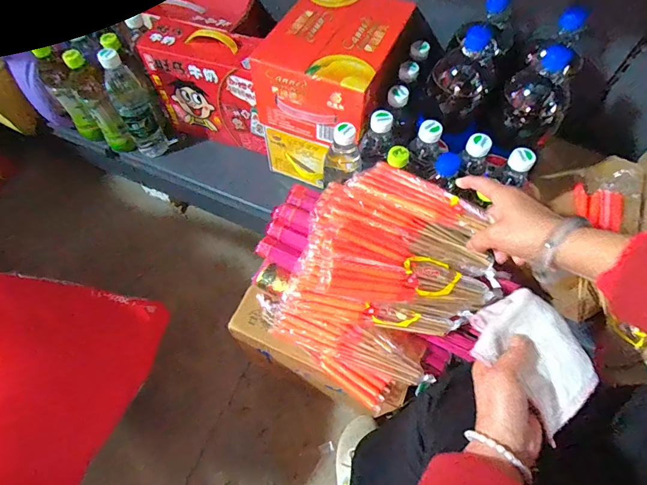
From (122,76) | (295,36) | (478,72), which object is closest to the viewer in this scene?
(478,72)

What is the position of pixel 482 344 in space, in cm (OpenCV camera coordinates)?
(16.6, 10.6, 39.8)

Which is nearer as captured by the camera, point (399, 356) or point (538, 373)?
point (538, 373)

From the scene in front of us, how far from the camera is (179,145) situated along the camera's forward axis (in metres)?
0.911

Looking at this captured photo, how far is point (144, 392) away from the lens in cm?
83.5

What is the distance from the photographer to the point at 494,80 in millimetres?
561

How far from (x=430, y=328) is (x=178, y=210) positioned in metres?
0.783

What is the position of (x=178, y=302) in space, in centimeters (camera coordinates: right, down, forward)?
(-37.9, 15.6, 99.9)

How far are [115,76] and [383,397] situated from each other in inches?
29.38

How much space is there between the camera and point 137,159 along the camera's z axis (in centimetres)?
86.5

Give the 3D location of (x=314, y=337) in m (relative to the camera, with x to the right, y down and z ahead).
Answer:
(-0.013, 0.143, 0.576)

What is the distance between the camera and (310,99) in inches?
24.27

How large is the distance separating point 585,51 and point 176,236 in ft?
3.346

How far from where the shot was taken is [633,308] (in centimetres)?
30.1

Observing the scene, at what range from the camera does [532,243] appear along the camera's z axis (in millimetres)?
362

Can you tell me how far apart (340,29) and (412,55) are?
13.7cm

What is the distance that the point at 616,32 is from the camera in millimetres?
599

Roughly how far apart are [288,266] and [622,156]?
611 millimetres

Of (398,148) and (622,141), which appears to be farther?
(622,141)

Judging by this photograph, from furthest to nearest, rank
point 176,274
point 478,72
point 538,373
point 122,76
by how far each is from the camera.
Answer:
1. point 176,274
2. point 122,76
3. point 478,72
4. point 538,373

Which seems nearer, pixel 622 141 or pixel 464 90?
pixel 464 90

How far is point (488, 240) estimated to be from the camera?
1.301 feet

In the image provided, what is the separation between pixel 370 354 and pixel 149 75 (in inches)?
28.10
